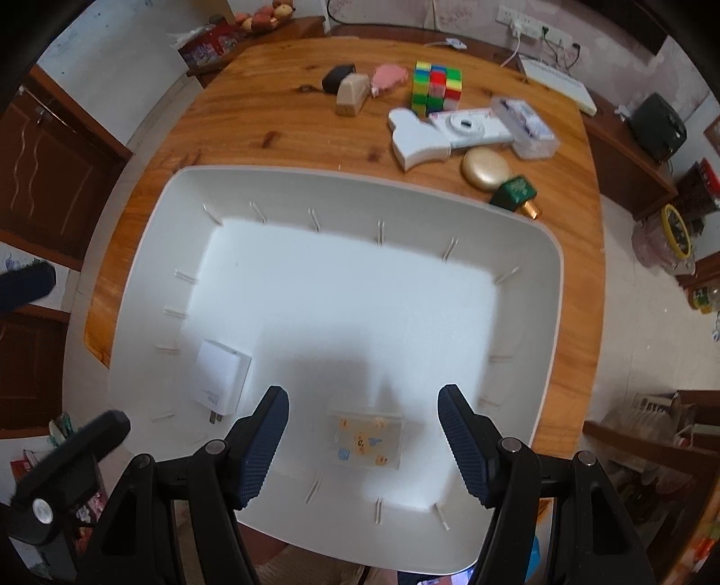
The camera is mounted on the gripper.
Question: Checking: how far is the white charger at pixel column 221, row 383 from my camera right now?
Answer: 0.20 metres.

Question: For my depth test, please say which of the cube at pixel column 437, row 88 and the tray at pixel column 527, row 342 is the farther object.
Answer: The cube.

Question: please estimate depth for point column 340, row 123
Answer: 0.26 metres.

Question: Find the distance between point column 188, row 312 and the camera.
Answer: 0.24 metres.

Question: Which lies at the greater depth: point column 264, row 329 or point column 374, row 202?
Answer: Point column 264, row 329.

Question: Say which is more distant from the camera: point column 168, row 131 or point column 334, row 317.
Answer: Point column 168, row 131.

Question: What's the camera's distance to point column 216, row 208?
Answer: 0.23 metres.

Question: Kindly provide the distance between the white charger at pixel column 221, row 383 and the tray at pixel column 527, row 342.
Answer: 0.23 metres.

